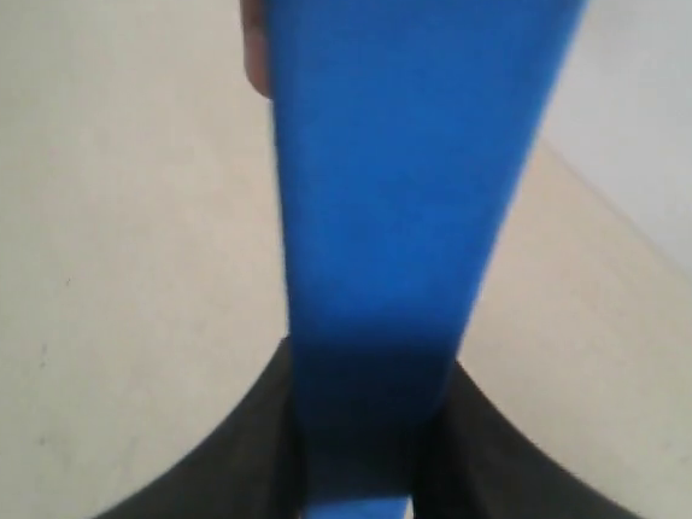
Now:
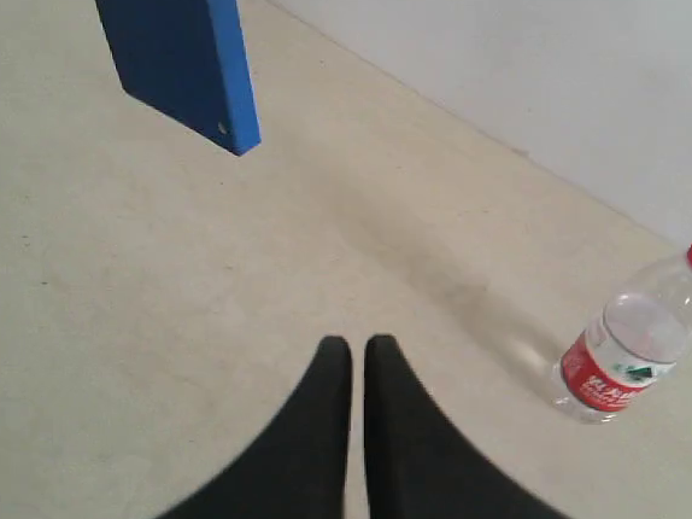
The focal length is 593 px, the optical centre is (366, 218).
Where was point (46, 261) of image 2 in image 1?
[70, 395]
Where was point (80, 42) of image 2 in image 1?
[208, 78]
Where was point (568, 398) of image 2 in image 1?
out of view
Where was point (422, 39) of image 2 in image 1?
[661, 164]
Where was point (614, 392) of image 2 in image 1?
out of view
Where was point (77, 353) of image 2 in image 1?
out of view
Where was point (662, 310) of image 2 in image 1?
out of view
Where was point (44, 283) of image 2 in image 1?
[55, 432]
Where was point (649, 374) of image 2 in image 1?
out of view
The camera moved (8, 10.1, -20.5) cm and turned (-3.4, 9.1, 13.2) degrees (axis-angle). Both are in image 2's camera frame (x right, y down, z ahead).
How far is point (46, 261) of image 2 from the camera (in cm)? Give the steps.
Same point in image 1: (70, 395)
Lens distortion: small
Corrected for the turn = (70, 395) rotated by (3.4, -9.1, -13.2) degrees = (0, 450)
Disparity in y = 450 - 261 = 189 px
Pixels from centre = 450 - 218 = 232 px
Depth = (focal length * move down - pixels from centre * move ahead) / disparity = (593 * 10.1 - 232 * (-20.5)) / 189 = (5989.3 - (-4756)) / 189 = 10745.3 / 189 = 56.9 cm
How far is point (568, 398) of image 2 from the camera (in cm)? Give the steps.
Same point in image 1: out of view, so can't triangulate
Depth: about 54.1 cm
